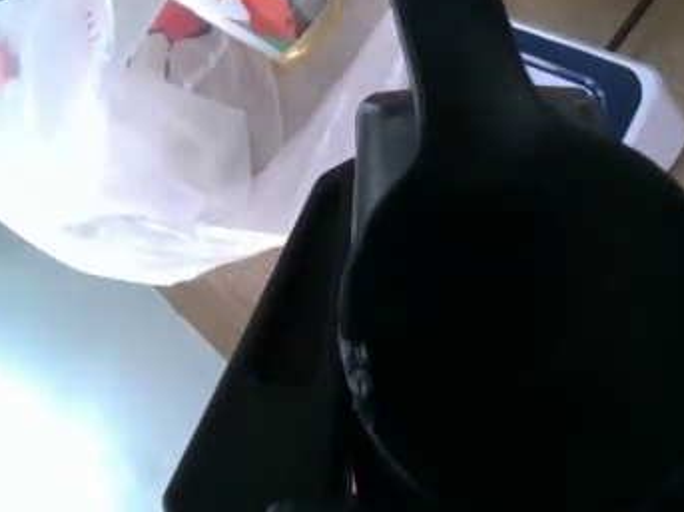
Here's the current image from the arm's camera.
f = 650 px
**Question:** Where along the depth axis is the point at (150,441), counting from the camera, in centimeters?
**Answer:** 144.4

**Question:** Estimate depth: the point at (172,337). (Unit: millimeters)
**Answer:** 1471

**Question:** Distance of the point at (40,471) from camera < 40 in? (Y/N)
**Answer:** N.

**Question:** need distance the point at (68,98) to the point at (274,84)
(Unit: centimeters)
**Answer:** 11.3

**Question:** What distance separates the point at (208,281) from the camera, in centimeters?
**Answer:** 40.5

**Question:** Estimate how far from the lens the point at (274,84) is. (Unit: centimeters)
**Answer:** 39.5

